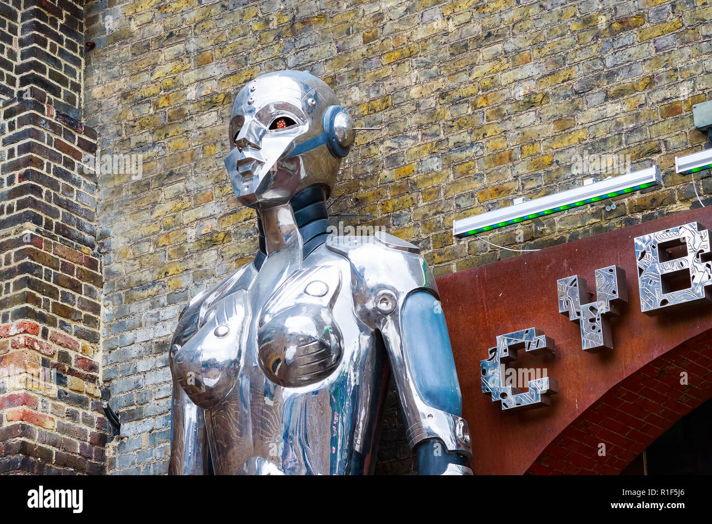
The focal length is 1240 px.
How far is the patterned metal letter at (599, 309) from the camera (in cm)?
511.7
